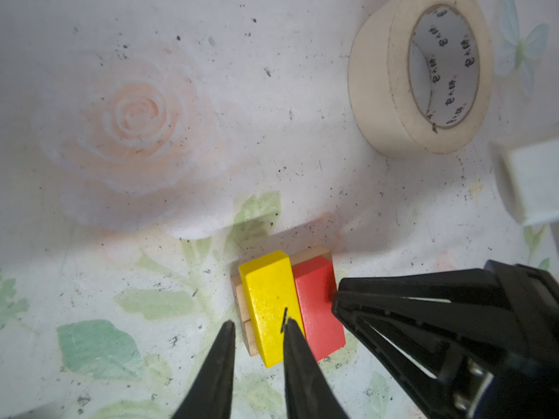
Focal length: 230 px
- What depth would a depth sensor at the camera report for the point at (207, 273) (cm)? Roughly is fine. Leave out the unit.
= 15
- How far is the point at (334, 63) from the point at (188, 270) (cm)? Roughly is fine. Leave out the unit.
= 18
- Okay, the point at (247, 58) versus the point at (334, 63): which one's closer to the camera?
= point at (247, 58)
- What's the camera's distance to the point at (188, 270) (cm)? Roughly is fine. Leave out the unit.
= 15
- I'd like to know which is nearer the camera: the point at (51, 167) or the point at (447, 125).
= point at (51, 167)
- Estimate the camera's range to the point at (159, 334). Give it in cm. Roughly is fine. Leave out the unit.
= 15
